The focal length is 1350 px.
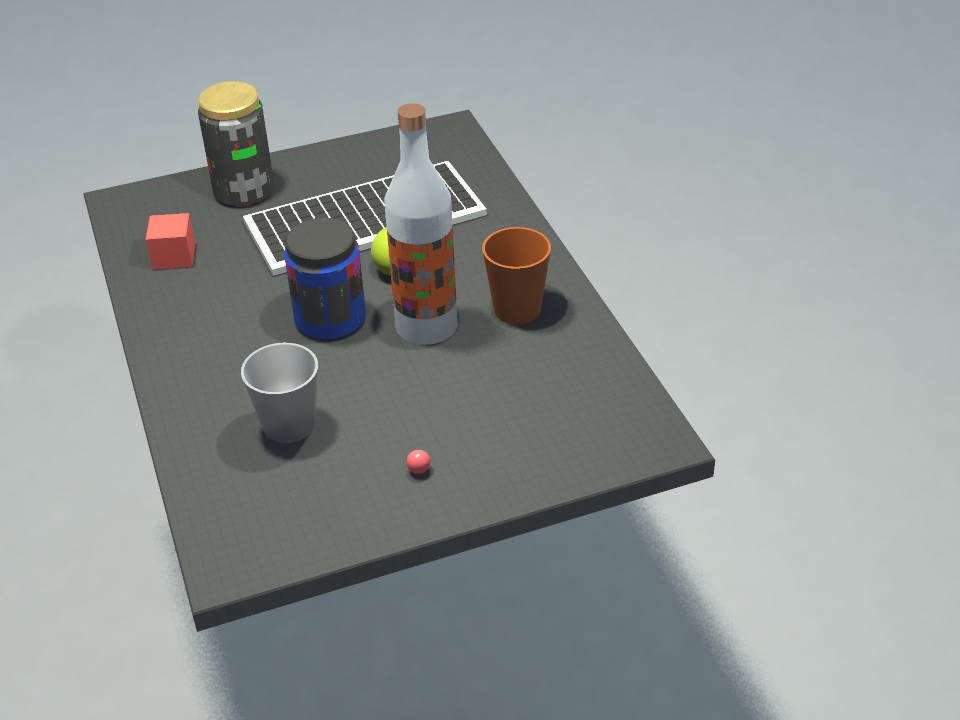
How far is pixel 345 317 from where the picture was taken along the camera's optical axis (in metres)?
1.617

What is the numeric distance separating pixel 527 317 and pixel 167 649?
1.012 m

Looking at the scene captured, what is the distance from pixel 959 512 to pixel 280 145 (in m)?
1.885

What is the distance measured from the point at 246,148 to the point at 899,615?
4.384 feet

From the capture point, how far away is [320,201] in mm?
1832

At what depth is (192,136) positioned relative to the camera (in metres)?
3.481

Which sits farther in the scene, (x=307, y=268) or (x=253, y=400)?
(x=307, y=268)

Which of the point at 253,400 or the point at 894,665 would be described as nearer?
the point at 253,400

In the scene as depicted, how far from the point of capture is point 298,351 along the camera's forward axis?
150.1cm

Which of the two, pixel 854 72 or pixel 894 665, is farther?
pixel 854 72

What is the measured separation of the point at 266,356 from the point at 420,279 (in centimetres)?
19.9

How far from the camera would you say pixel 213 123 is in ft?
5.788

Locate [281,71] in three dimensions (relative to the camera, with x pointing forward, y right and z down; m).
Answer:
(3.720, -0.547, -0.795)

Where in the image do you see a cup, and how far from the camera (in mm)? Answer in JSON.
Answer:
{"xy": [516, 283], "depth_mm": 1595}

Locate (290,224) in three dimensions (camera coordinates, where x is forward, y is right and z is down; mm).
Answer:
(1790, -251, -180)

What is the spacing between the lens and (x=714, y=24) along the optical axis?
151.68 inches

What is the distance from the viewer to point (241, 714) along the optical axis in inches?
85.45

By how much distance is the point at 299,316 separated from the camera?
63.95 inches
